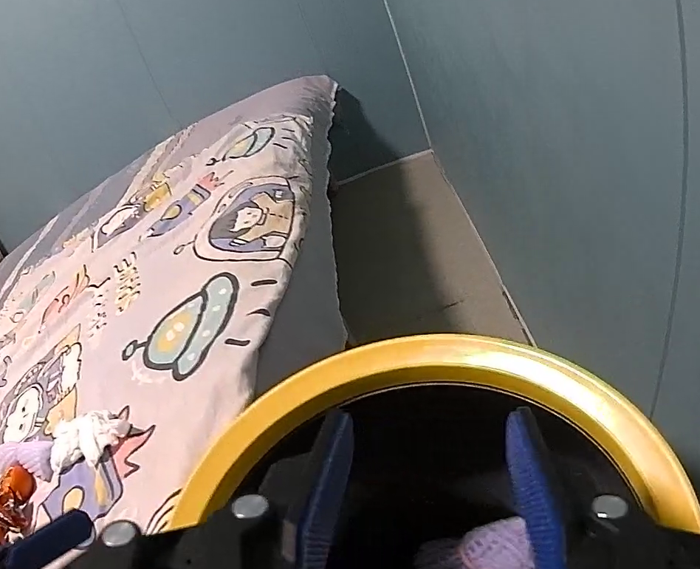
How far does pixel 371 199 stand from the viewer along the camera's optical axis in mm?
1580

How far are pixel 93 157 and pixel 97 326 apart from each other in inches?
53.30

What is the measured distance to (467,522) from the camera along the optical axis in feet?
1.093

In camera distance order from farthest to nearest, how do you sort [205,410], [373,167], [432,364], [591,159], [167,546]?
[373,167] > [205,410] > [591,159] > [432,364] > [167,546]

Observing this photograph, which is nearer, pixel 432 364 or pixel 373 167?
pixel 432 364

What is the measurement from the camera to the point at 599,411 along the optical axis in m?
0.179

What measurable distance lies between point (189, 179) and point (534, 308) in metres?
0.757

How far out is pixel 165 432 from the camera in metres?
0.385

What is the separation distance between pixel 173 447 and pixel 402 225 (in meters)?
1.112

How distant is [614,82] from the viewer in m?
0.234

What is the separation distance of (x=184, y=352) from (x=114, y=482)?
0.160 metres

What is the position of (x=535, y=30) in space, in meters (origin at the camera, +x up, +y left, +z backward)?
(0.222, -0.149, -0.323)

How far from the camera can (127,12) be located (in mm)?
1293

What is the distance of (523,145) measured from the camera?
497 millimetres

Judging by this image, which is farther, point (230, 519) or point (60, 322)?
point (60, 322)

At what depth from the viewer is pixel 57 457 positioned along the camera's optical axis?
0.414 m

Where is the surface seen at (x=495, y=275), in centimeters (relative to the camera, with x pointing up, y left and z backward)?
(2.4, -34.7, -105.3)

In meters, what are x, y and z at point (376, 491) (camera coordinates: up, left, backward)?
(-0.148, -0.015, -0.303)

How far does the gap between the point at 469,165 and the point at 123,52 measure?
1348 millimetres

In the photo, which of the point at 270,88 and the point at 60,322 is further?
the point at 270,88

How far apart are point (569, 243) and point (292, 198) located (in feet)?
1.457

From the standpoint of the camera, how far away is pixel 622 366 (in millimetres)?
385

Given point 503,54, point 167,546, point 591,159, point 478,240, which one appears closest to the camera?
point 167,546
